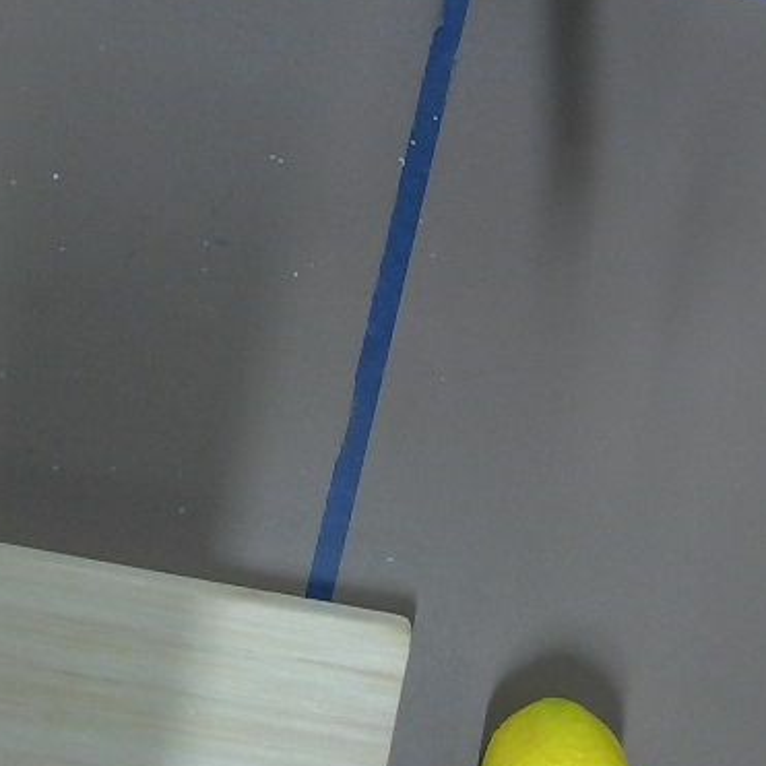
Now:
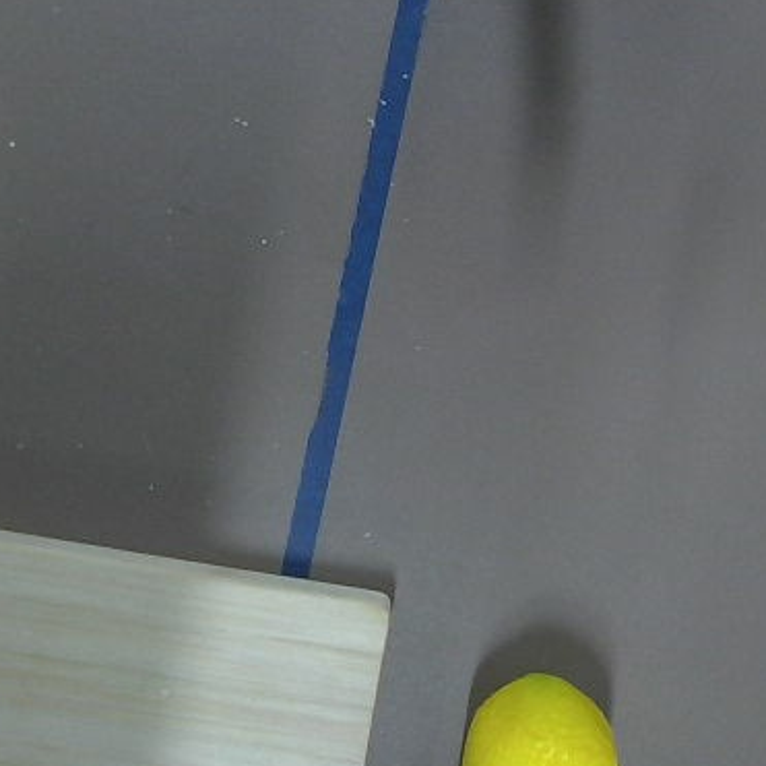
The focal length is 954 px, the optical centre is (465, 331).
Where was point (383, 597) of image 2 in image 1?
[403, 621]
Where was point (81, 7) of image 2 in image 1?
[125, 46]
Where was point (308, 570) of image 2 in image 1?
[332, 593]
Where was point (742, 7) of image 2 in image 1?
[758, 56]
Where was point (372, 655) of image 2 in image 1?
[393, 677]
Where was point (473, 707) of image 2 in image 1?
[490, 729]
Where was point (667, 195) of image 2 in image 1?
[684, 235]
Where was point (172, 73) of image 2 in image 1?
[211, 110]
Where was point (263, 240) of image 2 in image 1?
[294, 272]
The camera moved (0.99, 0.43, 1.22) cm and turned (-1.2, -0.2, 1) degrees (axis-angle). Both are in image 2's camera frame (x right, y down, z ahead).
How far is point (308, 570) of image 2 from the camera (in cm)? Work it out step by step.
In image 1: (332, 593)
Lens distortion: small
Corrected for the turn = (332, 593) rotated by (1.2, 0.2, -1) degrees = (341, 574)
Parallax in x = 341 - 308 = 33 px
Pixels from centre = 341 - 465 = -124 px
Depth = (focal length * move right - pixels from centre * move ahead) / parallax = (954 * 0.99 - (-124) * 1.22) / 33 = (944.46 - (-151.28)) / 33 = 1095.74 / 33 = 33.2 cm
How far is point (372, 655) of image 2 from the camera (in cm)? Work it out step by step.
In image 1: (393, 677)
Lens distortion: small
Corrected for the turn = (393, 677) rotated by (1.2, 0.2, -1) degrees = (403, 656)
Parallax in x = 403 - 372 = 31 px
Pixels from centre = 403 - 465 = -62 px
Depth = (focal length * move right - pixels from centre * move ahead) / parallax = (954 * 0.99 - (-62) * 1.22) / 31 = (944.46 - (-75.64)) / 31 = 1020.1 / 31 = 32.9 cm
